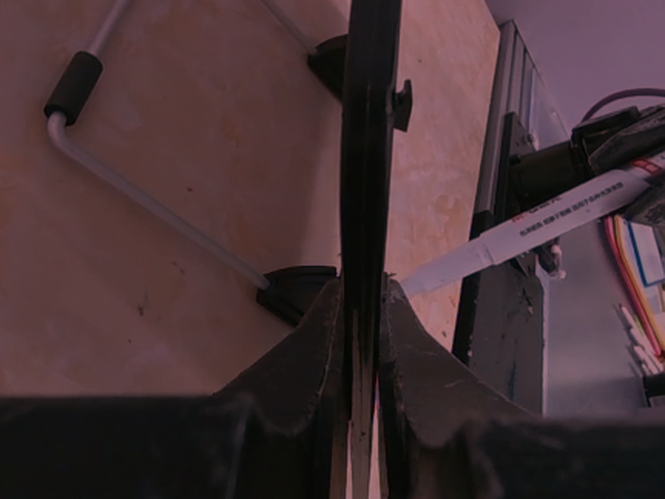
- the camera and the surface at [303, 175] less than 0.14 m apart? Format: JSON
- {"answer": false}
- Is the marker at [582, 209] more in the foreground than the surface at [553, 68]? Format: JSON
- {"answer": true}
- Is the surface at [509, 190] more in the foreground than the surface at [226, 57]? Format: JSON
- {"answer": false}
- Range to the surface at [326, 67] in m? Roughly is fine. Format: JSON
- {"answer_m": 0.34}
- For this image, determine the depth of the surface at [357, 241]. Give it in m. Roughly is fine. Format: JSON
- {"answer_m": 0.08}
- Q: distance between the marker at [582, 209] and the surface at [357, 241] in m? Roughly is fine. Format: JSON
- {"answer_m": 0.11}
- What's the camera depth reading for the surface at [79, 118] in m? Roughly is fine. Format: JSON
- {"answer_m": 0.21}
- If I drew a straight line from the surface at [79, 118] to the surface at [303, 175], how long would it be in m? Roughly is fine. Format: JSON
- {"answer_m": 0.12}
